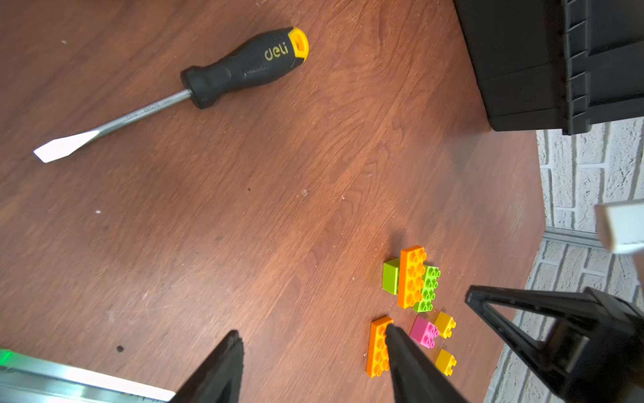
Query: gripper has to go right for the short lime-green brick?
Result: Yes.
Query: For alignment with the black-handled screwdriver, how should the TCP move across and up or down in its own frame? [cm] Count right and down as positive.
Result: [-4.6, -9.7]
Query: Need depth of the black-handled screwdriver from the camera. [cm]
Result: 14.2
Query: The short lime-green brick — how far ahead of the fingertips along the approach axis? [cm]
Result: 14.4
